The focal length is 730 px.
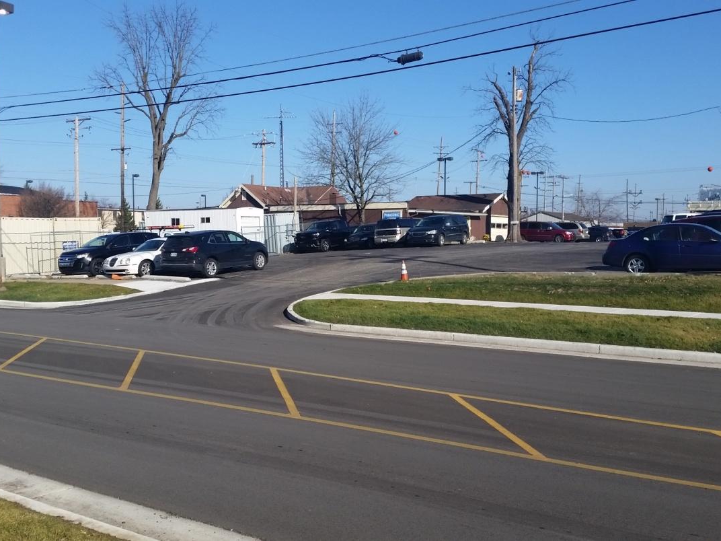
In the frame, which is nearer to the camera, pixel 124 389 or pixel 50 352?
pixel 124 389

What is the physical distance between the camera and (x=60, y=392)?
10425 mm

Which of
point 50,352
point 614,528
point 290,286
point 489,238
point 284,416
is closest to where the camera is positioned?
point 614,528

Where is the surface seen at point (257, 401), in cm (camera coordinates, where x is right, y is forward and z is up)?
(-135, 961, -172)

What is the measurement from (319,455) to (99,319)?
13.0 metres

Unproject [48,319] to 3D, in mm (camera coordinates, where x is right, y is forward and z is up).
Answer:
(-8133, 18979, -1270)

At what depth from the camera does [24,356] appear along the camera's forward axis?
1324 cm

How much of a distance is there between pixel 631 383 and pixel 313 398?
184 inches

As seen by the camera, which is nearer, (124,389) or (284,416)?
(284,416)

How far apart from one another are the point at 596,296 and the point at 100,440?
12.9 metres

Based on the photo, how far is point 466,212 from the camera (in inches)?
2680

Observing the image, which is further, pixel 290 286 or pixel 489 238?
pixel 489 238

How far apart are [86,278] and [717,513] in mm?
26678

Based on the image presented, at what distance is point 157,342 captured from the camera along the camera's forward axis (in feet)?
47.6

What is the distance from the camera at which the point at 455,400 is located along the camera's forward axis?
958 cm

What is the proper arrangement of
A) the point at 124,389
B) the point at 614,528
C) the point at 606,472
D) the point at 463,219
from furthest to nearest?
the point at 463,219, the point at 124,389, the point at 606,472, the point at 614,528

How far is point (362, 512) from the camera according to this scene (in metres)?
5.84

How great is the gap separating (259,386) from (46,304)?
1501 centimetres

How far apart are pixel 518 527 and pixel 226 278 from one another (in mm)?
21755

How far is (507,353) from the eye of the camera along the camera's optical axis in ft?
44.0

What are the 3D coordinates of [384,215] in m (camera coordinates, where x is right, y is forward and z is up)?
(1.81, 55.48, 4.16)

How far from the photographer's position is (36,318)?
63.0 ft

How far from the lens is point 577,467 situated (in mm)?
6888
